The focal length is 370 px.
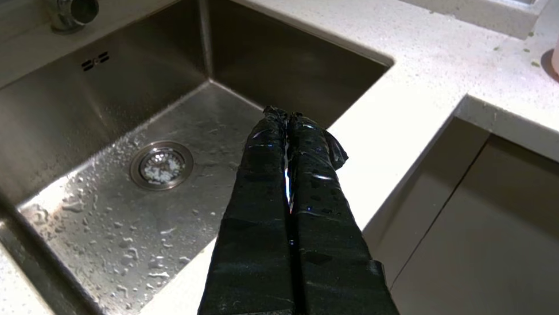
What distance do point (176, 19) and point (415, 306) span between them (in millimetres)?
812

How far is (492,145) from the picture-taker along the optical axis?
0.538 meters

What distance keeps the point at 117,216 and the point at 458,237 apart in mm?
584

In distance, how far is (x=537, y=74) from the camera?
0.535 m

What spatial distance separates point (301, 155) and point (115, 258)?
0.532 metres

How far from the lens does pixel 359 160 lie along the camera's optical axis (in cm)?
41.9

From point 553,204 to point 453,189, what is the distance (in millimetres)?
130

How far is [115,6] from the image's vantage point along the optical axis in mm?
636

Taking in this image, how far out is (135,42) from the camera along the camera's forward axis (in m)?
0.636

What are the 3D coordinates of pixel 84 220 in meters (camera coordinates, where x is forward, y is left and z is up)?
(0.589, 0.319, -0.103)

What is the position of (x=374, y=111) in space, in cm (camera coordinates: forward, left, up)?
(47.3, -11.5, 5.6)

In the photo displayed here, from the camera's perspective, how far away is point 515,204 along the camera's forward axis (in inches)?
22.49

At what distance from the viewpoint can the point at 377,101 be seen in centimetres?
48.7

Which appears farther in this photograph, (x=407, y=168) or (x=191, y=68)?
(x=191, y=68)

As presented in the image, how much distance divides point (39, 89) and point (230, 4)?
0.356 meters

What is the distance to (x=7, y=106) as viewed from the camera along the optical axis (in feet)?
1.669

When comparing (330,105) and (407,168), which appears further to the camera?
(330,105)

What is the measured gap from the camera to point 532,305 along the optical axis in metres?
0.667

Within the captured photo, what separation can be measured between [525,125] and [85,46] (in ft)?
2.031

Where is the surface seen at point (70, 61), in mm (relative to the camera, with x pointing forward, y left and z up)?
(554, 323, 148)

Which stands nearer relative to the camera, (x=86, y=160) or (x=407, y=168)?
(x=407, y=168)
